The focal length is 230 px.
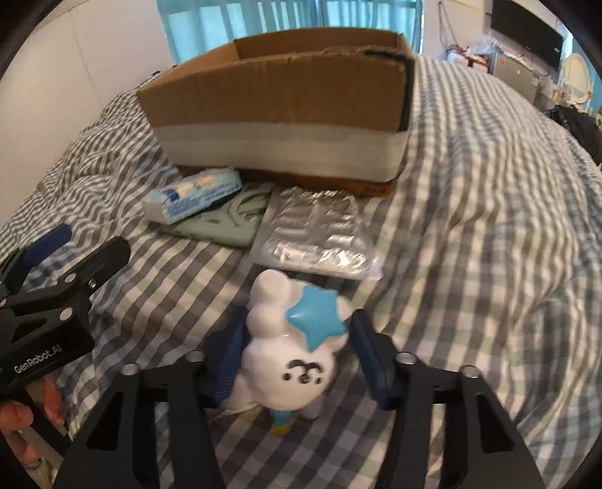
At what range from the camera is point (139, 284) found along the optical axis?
0.435ft

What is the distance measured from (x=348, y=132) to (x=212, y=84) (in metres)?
0.092

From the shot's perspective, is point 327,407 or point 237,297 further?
point 237,297

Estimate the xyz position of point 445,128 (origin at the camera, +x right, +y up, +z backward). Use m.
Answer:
(0.159, 0.137, -0.191)

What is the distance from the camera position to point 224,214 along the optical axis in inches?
6.45

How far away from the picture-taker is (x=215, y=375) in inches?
2.68

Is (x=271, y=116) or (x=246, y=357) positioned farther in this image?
(x=271, y=116)

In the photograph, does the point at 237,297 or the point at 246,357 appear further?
the point at 237,297

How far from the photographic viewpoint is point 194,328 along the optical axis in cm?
12.2

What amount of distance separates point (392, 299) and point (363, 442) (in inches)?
3.13

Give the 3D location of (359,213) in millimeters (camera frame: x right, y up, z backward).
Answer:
(41, 27, -156)

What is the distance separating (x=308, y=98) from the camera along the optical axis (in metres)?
0.108

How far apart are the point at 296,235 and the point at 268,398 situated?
8.2cm

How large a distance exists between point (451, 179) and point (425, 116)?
0.418 feet

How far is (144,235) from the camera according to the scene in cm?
16.0

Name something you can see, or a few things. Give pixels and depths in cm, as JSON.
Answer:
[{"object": "foil blister pack", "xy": [316, 237], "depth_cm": 12.2}, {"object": "tissue pack", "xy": [194, 198], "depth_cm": 14.7}, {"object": "cardboard box", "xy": [278, 98], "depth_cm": 11.2}, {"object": "white plush toy", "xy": [286, 357], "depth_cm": 8.4}, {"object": "bed", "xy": [470, 233], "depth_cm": 12.9}]

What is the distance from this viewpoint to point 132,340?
12.2 centimetres

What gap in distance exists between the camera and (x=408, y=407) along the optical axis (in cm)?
5.1
